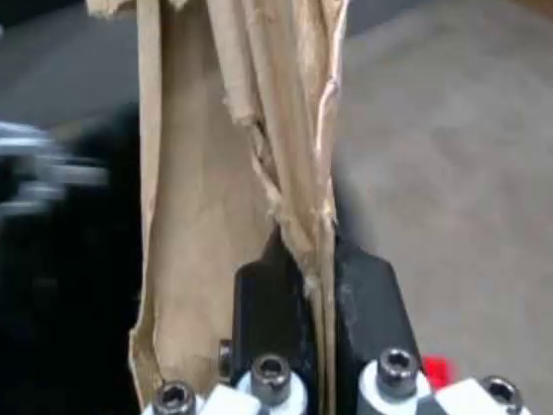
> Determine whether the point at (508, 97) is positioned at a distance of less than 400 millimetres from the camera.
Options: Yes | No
No
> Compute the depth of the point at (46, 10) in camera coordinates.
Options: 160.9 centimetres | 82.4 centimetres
82.4 centimetres
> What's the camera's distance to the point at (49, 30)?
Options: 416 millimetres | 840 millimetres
840 millimetres
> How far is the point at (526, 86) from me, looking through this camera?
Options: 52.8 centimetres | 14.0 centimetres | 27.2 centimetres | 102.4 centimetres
102.4 centimetres
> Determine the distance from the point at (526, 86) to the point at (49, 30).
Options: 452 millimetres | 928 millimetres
928 millimetres
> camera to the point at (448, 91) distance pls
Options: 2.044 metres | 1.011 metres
1.011 metres
